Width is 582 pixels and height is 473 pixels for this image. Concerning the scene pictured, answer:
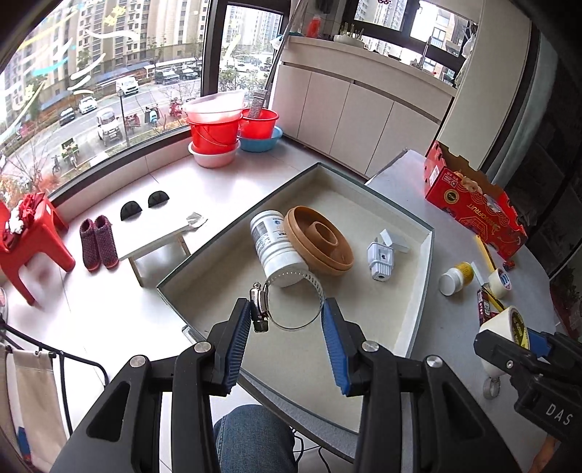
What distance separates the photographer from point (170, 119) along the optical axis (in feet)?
3.736

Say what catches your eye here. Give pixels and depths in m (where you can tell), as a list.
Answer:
- metal hose clamp [295,302]: 0.208 m
- brown ring-shaped dish [317,240]
- white plug [379,260]: 0.237 m
- shallow tray [421,277]: 0.234 m
- white bottle [273,247]: 0.195 m

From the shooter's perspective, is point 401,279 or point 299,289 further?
point 401,279

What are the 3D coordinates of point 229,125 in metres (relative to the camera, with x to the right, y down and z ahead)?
(-0.313, -0.685, 1.088)

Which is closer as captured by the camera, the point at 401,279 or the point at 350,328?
the point at 350,328

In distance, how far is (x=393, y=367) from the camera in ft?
0.211

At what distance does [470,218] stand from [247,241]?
0.462m

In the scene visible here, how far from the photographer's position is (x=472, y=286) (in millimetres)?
270

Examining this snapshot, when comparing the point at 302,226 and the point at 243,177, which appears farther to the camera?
the point at 243,177

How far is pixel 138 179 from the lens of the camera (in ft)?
3.634

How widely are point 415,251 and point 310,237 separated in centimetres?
18.3

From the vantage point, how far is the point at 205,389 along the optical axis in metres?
0.061

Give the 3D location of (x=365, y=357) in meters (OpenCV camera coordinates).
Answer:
(0.029, 0.040, 0.072)

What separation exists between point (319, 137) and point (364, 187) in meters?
1.282

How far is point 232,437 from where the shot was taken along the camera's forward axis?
231 mm

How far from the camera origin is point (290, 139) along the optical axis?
5.369ft

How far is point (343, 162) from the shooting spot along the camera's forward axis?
54.66 inches

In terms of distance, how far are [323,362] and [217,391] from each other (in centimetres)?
13.5
